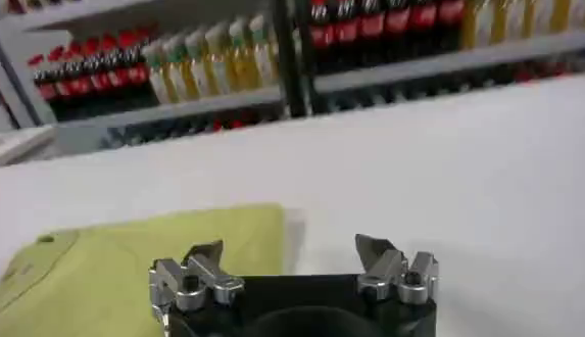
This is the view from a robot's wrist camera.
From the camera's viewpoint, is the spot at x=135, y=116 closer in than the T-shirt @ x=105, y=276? Nope
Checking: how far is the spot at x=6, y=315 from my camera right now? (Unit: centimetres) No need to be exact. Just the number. 29
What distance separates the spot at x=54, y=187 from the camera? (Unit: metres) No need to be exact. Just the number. 0.53
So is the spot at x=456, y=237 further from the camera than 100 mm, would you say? Yep
